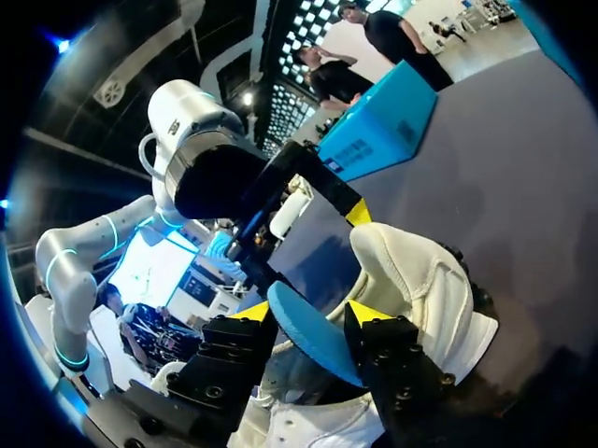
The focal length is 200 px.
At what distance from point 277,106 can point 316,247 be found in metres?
7.235

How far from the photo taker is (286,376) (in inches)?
4.60

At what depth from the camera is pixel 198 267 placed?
3.779 meters

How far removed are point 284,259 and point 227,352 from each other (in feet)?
1.971

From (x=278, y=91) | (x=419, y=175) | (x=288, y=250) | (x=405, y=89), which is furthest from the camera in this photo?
(x=278, y=91)

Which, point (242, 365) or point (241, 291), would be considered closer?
point (242, 365)

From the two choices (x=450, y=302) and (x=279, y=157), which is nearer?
(x=450, y=302)

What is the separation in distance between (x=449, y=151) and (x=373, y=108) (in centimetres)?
15.7

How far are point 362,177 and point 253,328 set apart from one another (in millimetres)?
495

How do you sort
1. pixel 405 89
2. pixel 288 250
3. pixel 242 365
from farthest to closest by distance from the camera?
pixel 288 250 > pixel 405 89 > pixel 242 365

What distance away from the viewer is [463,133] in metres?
0.226

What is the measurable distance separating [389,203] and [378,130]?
0.147 meters

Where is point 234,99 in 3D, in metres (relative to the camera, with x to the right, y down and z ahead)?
(-2.621, -4.430, 5.234)

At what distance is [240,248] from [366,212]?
0.121 meters

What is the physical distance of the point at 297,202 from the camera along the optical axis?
166.1 centimetres

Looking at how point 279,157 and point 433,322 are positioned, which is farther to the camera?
point 279,157

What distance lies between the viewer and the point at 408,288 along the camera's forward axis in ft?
0.250

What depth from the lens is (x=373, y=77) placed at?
11.033 ft

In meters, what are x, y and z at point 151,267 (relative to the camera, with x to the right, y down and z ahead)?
(-1.464, 0.345, 1.331)

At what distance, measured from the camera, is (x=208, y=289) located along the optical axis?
390.4 centimetres

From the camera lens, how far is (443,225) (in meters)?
0.192

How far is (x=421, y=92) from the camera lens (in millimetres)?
352

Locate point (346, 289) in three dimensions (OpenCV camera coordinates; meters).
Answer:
(0.051, 0.090, 0.280)
